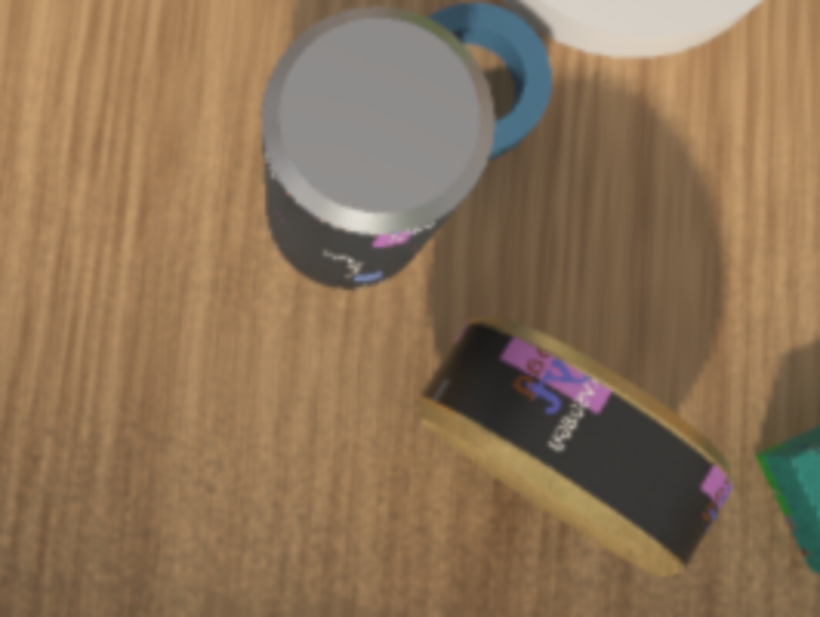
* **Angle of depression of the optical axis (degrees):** 83
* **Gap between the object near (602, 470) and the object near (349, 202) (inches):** 0.9
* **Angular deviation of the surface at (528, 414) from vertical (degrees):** 62
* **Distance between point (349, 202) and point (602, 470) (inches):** 4.0
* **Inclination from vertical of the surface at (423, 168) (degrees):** 90
